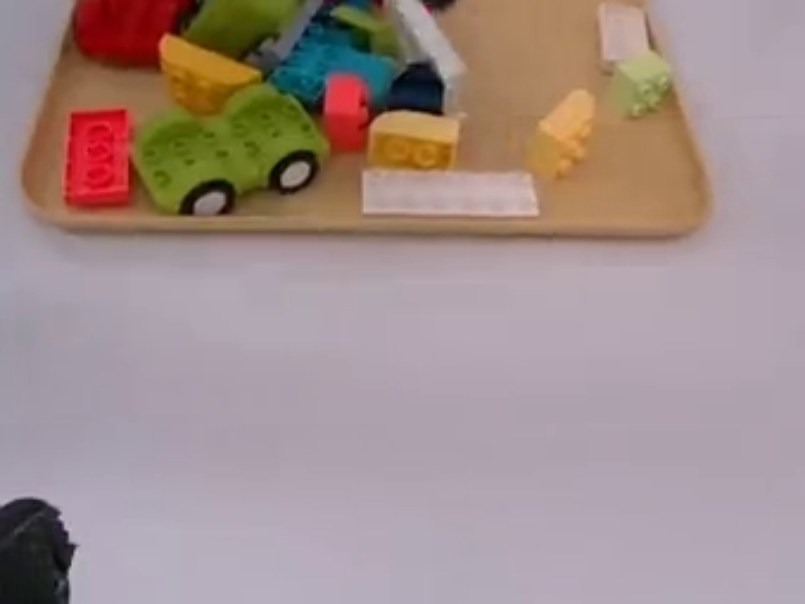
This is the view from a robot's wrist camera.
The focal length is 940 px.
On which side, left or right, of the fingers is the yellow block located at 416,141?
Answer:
left
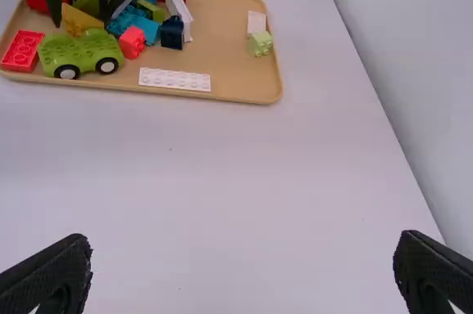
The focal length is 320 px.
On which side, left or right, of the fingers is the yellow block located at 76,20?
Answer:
left
